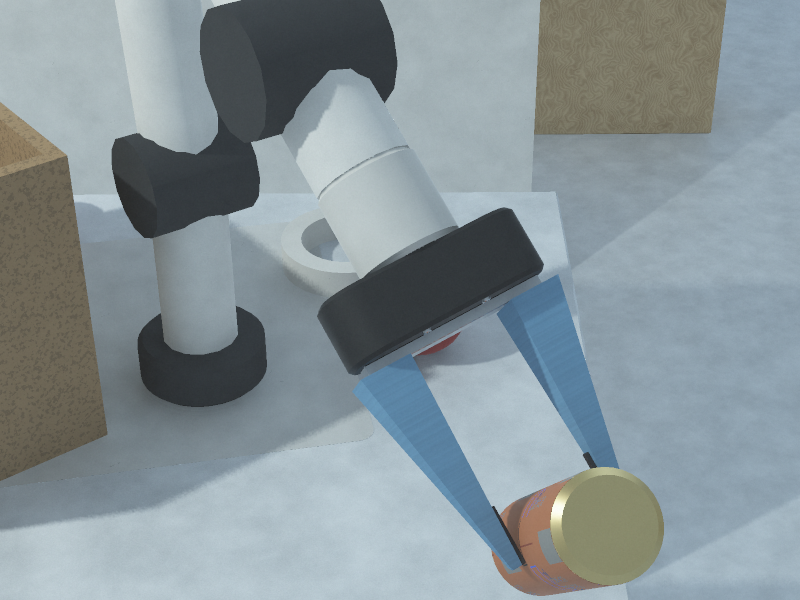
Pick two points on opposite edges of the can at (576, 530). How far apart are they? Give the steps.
Physical span ≈ 5.2 cm
Endpoints: (568, 478), (585, 589)
Apparent span = sqrt((585 - 568)^2 + (589 - 478)^2) = 112 px
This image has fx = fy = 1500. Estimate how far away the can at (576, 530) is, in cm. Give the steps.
Distance = focal length * physical span / apparent span = 1500 * 5.2 / 112 = 69.6 cm
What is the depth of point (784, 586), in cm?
224.1
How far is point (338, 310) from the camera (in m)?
0.727
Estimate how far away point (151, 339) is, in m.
1.089
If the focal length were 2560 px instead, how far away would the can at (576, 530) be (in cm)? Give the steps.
Distance = focal length * physical span / apparent span = 2560 * 5.2 / 112 = 118.9 cm
